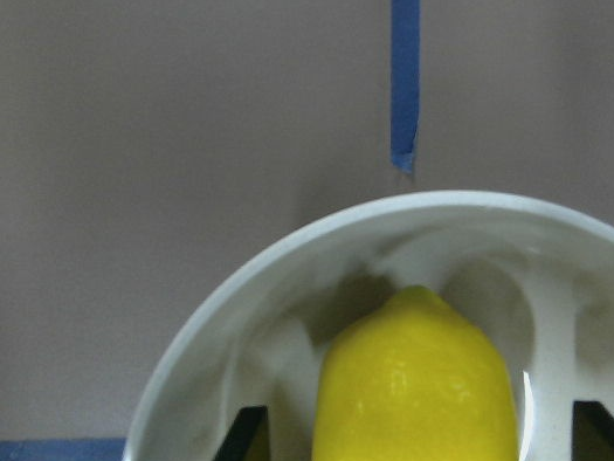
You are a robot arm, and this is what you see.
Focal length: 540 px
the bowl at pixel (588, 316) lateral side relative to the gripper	Right.
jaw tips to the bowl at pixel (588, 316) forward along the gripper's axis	11 millimetres.
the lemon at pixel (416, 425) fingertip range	27 millimetres.
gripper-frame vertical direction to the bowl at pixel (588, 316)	Up.
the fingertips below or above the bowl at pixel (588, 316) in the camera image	Below.
